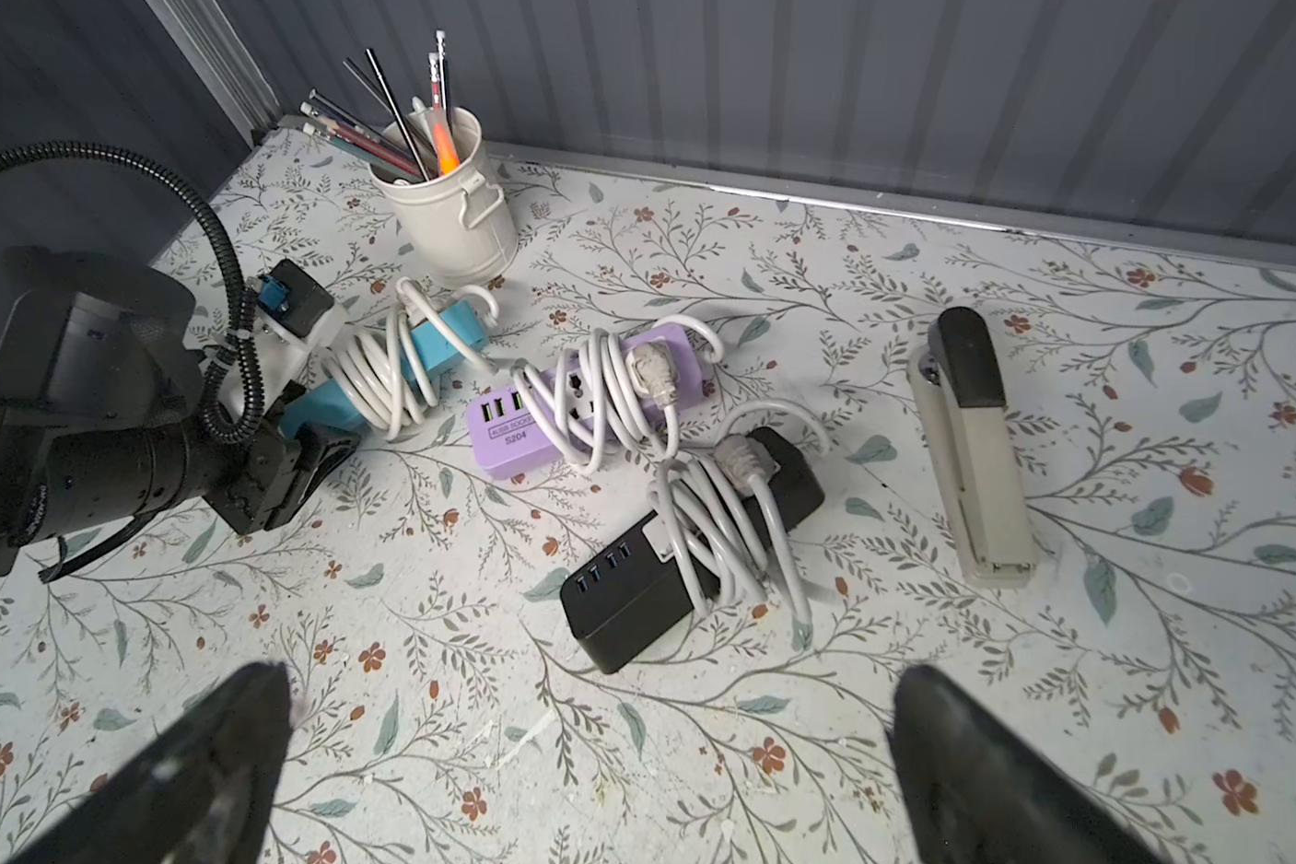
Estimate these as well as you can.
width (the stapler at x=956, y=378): 2 inches
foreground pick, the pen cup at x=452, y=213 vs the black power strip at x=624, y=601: The black power strip
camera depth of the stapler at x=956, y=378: 14 inches
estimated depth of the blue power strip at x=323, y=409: 17 inches
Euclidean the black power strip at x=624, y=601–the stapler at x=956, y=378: 9 inches
